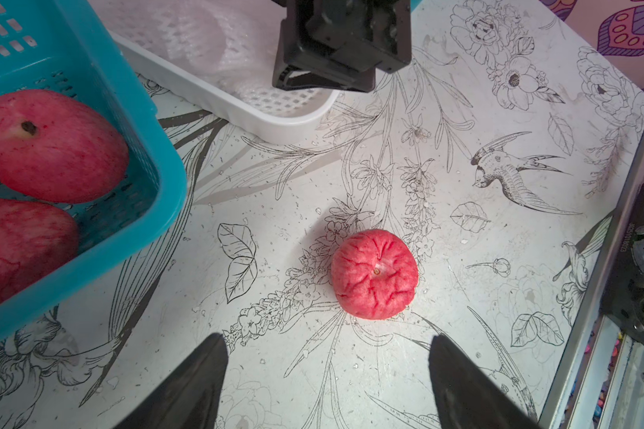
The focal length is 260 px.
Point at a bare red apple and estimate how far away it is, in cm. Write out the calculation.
Pixel: (51, 148)
Endpoints: (34, 197), (67, 97)
Size in the image = sqrt((67 - 34)**2 + (197 - 97)**2) = 105 px
Real size ~ 6.7 cm
Distance from the camera = focal length * real size / size in the image = 260 * 6.7 / 105 = 16.6 cm
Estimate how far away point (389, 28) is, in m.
0.140
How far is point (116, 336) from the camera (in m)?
0.208
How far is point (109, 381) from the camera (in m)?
0.200
